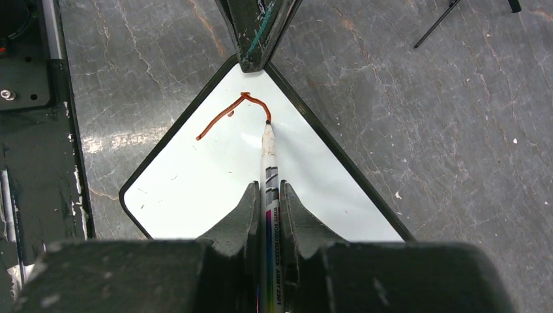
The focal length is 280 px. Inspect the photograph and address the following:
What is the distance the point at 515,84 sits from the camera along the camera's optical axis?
1.335 ft

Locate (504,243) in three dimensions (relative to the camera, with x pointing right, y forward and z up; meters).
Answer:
(0.311, 0.379, -0.117)

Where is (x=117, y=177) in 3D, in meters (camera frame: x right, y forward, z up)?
(-0.169, 0.300, -0.022)

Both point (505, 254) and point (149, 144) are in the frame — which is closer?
point (149, 144)

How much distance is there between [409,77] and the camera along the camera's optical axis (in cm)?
37.6

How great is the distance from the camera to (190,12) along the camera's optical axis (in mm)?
331

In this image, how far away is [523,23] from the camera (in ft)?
1.377

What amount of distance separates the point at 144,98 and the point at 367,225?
267 mm

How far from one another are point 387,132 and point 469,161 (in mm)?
126

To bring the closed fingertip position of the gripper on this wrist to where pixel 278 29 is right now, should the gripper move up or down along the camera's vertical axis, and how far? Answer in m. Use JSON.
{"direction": "up", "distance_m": 0.088}

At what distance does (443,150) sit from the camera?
14.75 inches

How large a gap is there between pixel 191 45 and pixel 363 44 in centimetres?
21.8

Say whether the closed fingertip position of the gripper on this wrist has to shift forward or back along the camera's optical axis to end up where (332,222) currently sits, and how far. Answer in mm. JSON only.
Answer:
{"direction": "forward", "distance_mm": 41}

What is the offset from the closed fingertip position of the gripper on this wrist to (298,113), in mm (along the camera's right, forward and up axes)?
(16, 24, 44)

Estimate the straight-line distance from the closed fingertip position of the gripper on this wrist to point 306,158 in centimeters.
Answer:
4.2

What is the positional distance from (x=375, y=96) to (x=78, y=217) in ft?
1.213

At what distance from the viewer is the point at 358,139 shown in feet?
1.160

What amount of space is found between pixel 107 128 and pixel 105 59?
7.8 centimetres

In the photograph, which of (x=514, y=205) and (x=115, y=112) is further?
(x=514, y=205)

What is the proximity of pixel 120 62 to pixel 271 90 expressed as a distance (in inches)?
8.99

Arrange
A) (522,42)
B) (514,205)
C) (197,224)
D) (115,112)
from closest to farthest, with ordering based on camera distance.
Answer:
(197,224) < (115,112) < (514,205) < (522,42)

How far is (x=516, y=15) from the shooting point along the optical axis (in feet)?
1.374

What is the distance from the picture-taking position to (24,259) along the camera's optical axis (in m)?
0.277

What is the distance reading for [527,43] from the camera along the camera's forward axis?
418mm

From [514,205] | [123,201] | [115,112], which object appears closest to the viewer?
[123,201]

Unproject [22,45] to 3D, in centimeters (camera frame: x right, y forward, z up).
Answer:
(-25.9, 28.7, 11.5)

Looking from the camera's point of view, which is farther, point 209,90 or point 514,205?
point 514,205
